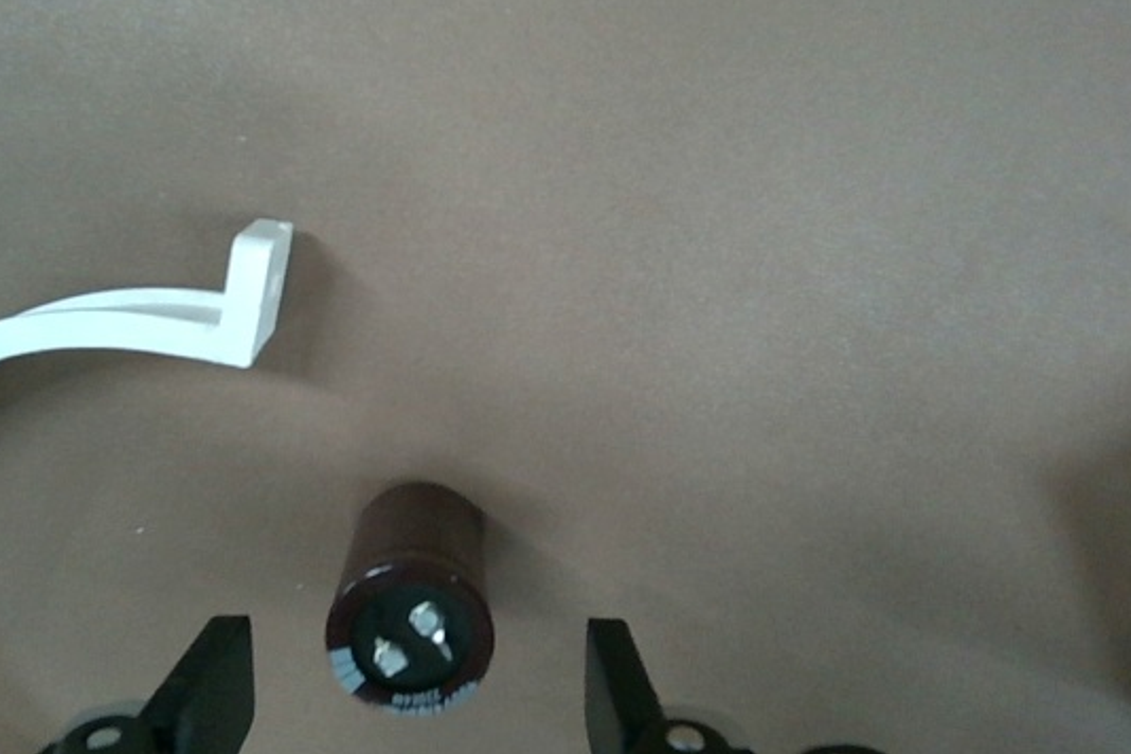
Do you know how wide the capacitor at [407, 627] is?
approximately 2.5 centimeters
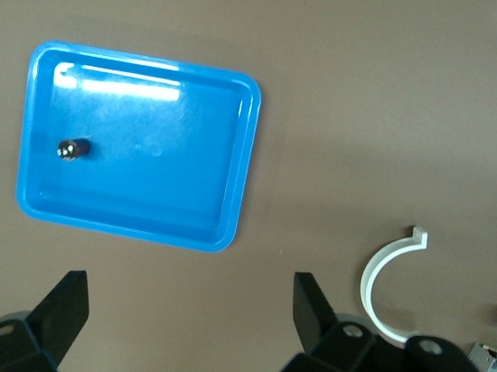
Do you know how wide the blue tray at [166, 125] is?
approximately 33.3 centimeters
